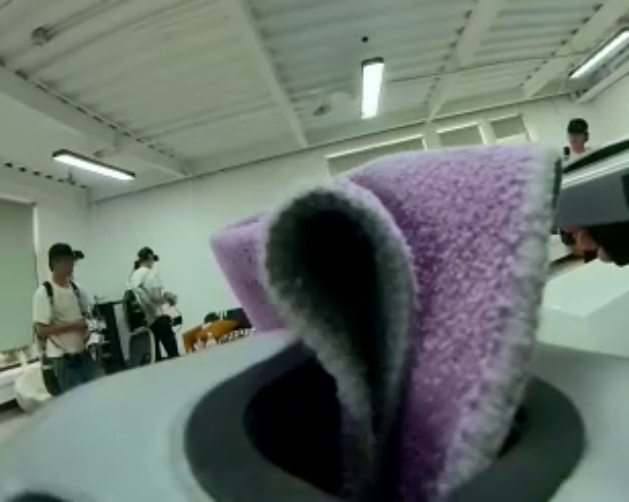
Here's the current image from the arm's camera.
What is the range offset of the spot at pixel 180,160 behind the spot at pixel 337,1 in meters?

That's about 2.57 m.

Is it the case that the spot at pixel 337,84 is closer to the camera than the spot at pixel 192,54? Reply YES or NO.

NO

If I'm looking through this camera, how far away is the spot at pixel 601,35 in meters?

Around 2.18 m.

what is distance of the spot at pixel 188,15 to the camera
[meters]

Around 1.65 m.

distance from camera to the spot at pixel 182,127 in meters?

3.32 m from the camera.

